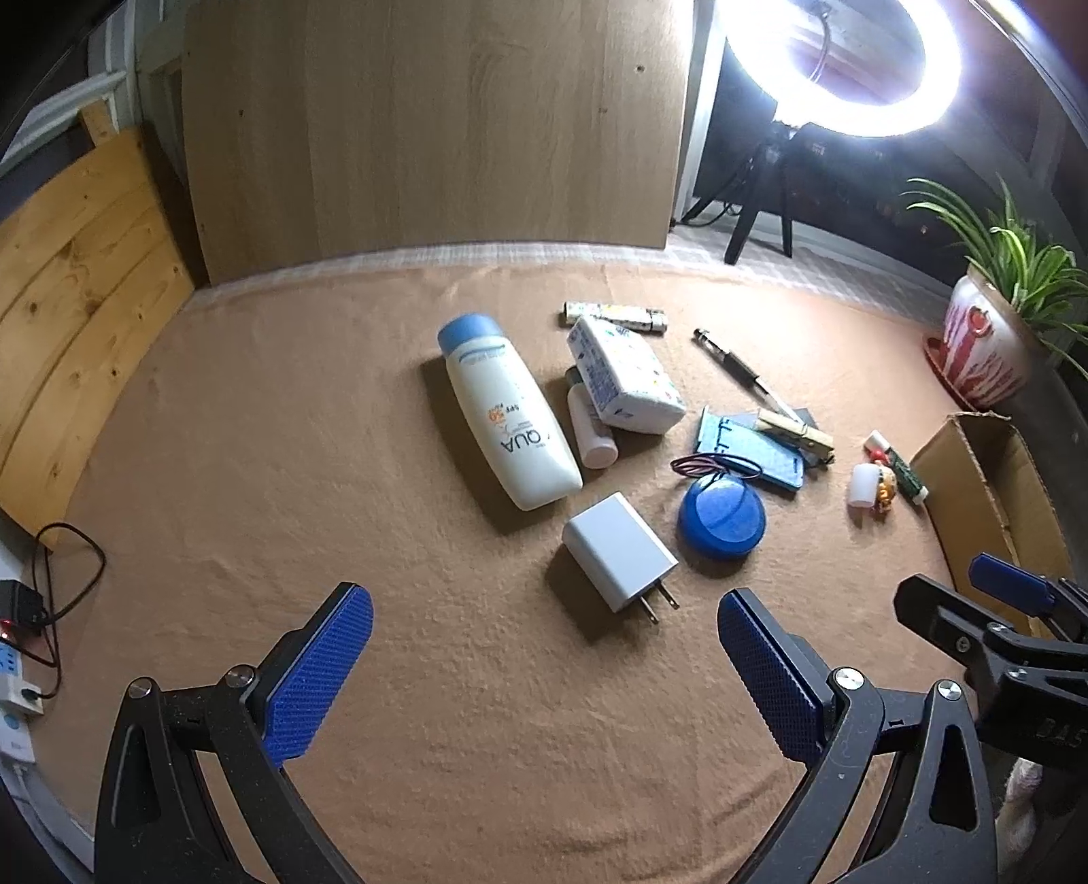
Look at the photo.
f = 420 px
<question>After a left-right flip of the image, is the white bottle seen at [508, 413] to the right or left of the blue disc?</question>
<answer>Right</answer>
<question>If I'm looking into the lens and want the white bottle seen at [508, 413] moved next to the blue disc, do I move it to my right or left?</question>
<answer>Left</answer>
